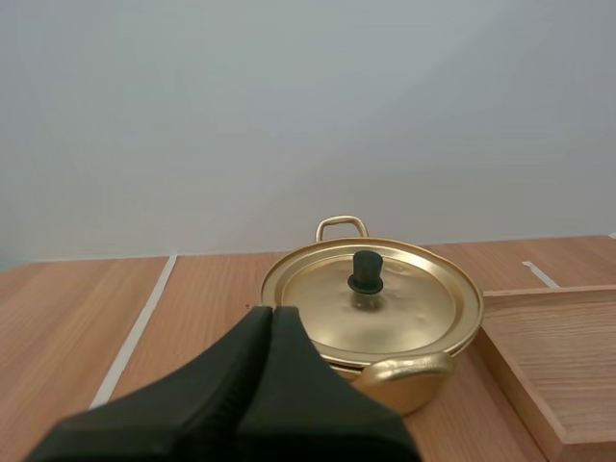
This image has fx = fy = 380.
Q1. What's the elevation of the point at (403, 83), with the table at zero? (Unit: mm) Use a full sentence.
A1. The point at (403, 83) is 208 millimeters above the table.

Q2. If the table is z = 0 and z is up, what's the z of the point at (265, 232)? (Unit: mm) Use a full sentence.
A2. Measured up from the table, the point at (265, 232) is at 29 millimeters.

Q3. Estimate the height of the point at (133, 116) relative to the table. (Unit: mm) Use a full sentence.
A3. The point at (133, 116) is 180 millimeters above the table.

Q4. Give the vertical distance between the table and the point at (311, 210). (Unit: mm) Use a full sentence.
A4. The point at (311, 210) is 57 millimeters above the table.

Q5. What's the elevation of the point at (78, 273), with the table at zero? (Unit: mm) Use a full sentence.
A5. Relative to the table, the height of the point at (78, 273) is 0 millimeters.

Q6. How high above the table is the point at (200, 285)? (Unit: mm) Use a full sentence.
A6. Relative to the table, the height of the point at (200, 285) is 0 millimeters.

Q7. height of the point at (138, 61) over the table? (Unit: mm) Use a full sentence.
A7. Measured up from the table, the point at (138, 61) is at 236 millimeters.

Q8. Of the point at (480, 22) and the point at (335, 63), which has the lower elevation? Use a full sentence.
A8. The one that's lower is the point at (335, 63).

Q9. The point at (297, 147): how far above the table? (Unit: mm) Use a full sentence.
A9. Measured up from the table, the point at (297, 147) is at 138 millimeters.

